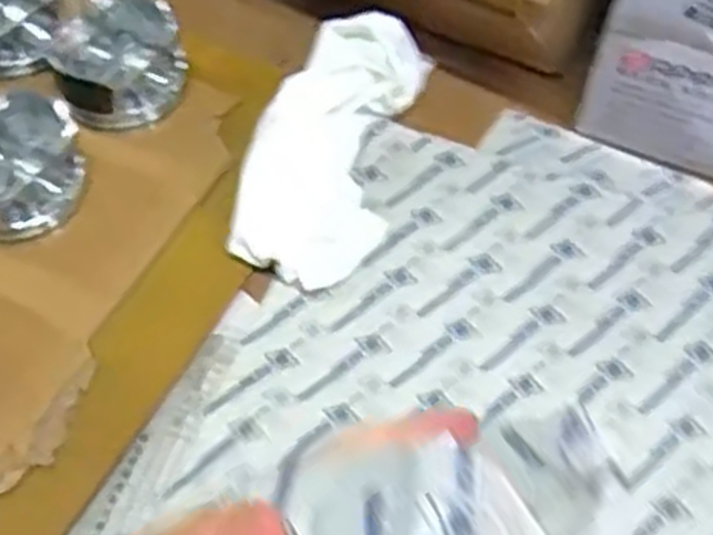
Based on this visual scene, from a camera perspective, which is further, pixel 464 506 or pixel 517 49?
pixel 517 49

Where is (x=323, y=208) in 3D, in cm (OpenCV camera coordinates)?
(-1.9, -3.4, 59.5)

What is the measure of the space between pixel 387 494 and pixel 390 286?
0.347 m

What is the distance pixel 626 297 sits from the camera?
0.578m

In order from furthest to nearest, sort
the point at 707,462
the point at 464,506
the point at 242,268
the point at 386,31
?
the point at 386,31 > the point at 242,268 > the point at 707,462 > the point at 464,506

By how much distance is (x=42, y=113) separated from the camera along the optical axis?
584 mm

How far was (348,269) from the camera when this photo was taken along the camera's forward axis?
0.581 m

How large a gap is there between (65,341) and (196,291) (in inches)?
3.01

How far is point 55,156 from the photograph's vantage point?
0.581 meters

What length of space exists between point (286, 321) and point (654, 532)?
0.214 m

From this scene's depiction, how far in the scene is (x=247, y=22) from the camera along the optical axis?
70.1 centimetres

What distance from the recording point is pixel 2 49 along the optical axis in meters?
0.641

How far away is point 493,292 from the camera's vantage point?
22.63 inches

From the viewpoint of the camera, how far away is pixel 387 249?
590mm

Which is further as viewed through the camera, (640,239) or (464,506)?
(640,239)

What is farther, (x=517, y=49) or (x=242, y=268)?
(x=517, y=49)

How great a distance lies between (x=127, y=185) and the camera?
62.0 centimetres

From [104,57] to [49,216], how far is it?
119mm

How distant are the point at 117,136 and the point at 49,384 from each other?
170mm

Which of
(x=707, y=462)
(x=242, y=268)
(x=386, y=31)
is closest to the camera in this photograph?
(x=707, y=462)

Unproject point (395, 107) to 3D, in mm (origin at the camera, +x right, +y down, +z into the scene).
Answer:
(24, -100, 640)

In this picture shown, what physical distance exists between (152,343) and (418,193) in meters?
0.181

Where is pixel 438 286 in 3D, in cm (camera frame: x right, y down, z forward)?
(4.6, 1.0, 57.8)
